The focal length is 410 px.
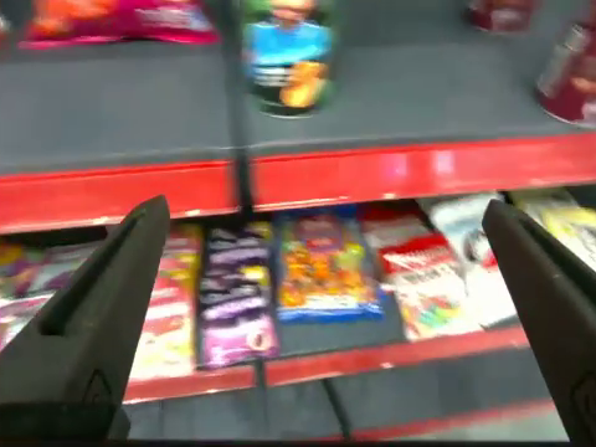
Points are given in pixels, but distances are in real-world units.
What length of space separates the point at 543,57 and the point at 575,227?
52.2 cm

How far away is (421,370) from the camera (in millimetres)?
1015

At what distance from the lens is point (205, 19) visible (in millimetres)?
387

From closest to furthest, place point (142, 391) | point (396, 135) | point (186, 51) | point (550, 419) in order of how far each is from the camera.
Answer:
point (396, 135) → point (186, 51) → point (142, 391) → point (550, 419)

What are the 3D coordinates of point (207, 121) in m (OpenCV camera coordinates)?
(-0.068, -0.077, 0.308)

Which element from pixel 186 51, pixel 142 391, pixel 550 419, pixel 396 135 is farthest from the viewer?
pixel 550 419

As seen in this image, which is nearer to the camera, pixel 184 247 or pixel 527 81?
pixel 527 81

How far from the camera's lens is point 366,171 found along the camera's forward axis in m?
0.291

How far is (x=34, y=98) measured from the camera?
323 mm

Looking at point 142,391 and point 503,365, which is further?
point 503,365

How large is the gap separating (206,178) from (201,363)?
40.6cm

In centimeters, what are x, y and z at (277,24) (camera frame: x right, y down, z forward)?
(-1.3, -12.7, 26.0)

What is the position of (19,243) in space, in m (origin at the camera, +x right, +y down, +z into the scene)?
(-0.500, 0.037, 0.723)

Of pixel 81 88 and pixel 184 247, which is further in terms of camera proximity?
pixel 184 247

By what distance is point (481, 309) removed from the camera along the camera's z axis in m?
0.666

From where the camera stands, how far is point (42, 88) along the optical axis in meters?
0.332

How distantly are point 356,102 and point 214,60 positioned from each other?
141 millimetres

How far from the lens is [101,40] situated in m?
0.378

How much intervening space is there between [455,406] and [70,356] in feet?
3.555

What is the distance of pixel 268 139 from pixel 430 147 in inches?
4.59

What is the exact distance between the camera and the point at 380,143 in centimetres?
28.9

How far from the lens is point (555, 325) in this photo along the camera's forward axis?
3.54 inches

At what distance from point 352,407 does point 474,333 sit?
17.18 inches
